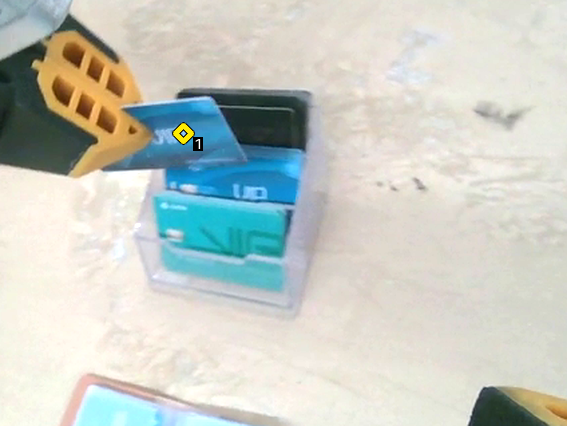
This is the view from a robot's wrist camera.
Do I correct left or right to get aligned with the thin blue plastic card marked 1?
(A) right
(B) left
(B)

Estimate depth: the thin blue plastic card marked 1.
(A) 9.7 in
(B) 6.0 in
(A)

